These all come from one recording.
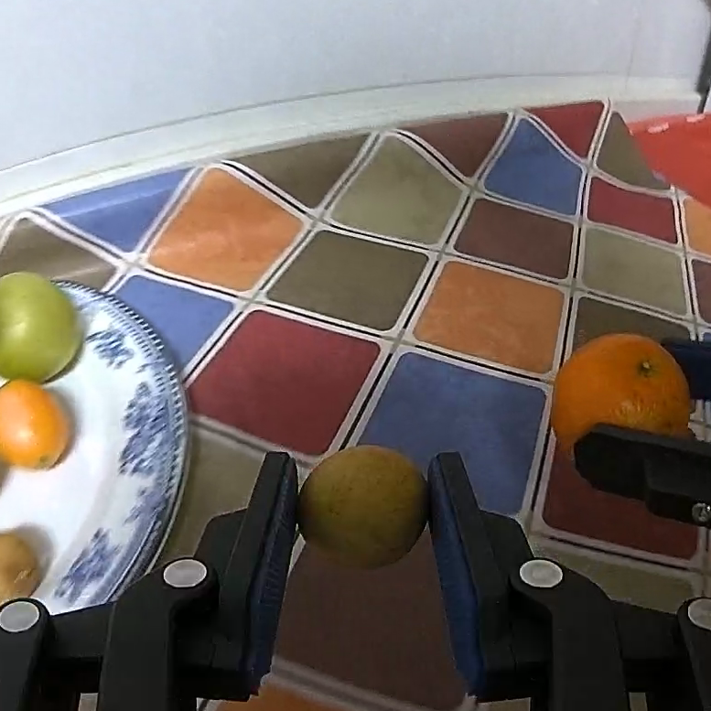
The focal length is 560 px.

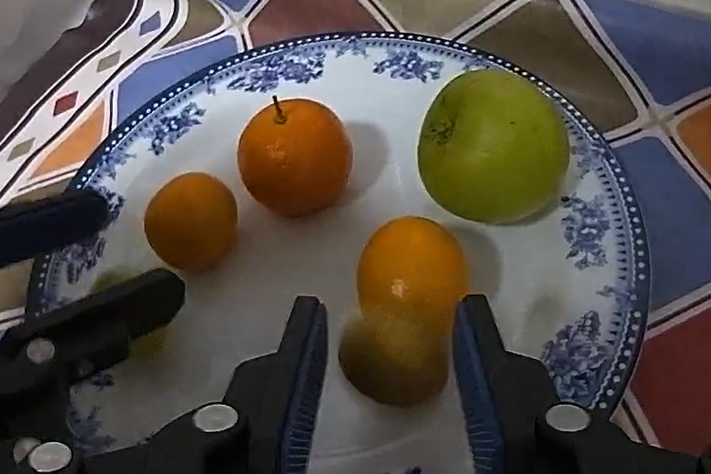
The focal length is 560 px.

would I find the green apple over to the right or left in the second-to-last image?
Left.
